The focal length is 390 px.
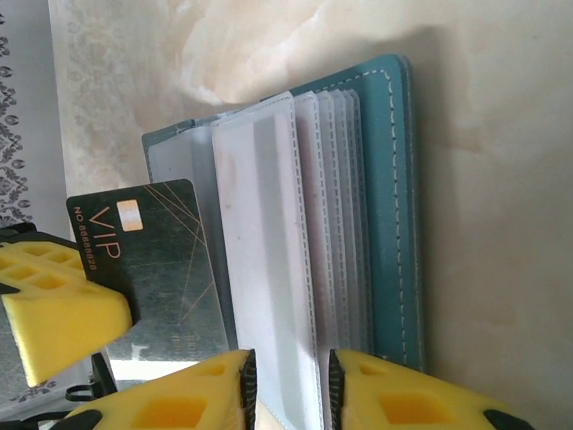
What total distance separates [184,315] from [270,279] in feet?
0.188

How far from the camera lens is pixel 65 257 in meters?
0.169

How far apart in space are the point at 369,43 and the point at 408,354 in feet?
0.237

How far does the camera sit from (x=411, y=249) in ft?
0.268

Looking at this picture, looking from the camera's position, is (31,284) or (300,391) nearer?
(300,391)

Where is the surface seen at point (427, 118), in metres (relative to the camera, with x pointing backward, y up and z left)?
(-0.083, 0.021, -0.030)

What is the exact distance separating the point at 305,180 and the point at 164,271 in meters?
0.080

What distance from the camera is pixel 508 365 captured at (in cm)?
7.6

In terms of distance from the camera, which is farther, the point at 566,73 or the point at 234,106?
the point at 234,106

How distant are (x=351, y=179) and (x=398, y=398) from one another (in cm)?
4.5

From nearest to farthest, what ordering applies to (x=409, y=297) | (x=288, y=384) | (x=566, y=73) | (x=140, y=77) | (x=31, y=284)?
1. (x=566, y=73)
2. (x=409, y=297)
3. (x=288, y=384)
4. (x=31, y=284)
5. (x=140, y=77)

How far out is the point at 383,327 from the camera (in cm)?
9.0

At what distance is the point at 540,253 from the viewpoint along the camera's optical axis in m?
0.069

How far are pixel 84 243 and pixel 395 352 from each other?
11.9 cm

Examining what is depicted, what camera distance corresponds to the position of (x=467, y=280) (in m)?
0.081

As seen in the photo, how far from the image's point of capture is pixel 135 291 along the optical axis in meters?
0.150

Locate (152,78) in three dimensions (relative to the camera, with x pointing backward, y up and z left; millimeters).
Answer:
(-207, 71, 70)

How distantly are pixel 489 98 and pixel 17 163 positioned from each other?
0.611m

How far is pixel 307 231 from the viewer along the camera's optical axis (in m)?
0.090

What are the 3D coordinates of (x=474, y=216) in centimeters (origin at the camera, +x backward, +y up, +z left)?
(-7.8, 0.0, -3.8)

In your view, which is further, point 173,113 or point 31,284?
point 173,113

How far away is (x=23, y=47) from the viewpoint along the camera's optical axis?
0.487 m

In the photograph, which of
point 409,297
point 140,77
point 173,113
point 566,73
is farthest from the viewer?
point 140,77
